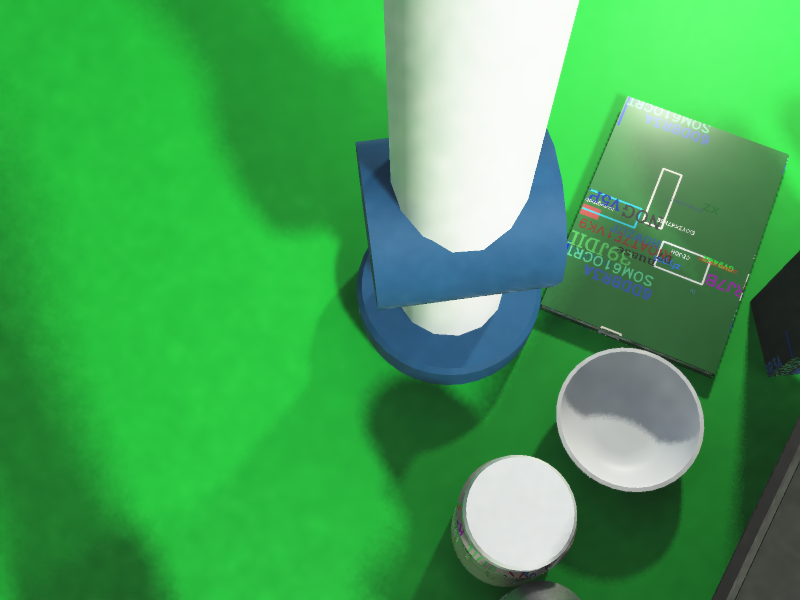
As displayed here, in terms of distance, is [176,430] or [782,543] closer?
[782,543]

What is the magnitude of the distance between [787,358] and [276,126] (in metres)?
0.45

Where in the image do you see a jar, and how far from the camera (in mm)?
(513, 520), 574 mm

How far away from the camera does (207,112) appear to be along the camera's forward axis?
2.640 ft

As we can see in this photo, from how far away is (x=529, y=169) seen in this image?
493 mm

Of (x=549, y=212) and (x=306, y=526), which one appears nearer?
(x=549, y=212)

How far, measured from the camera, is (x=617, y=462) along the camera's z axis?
69.0 cm

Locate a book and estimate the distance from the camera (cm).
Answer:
(668, 236), 74.7 cm

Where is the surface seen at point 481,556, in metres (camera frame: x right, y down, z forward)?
(0.050, 0.159, 0.577)

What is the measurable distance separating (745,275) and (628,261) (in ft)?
0.30

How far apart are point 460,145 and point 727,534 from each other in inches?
15.71

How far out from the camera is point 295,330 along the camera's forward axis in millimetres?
733

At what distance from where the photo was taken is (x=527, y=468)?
58.5 centimetres

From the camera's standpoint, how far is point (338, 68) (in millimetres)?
819

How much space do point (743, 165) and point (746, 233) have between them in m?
0.06

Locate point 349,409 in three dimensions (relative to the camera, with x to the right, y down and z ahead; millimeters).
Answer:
(-38, 83, 710)

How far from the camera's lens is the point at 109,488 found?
2.266ft

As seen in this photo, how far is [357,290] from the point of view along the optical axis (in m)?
0.71

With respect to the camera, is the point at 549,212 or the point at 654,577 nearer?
the point at 549,212
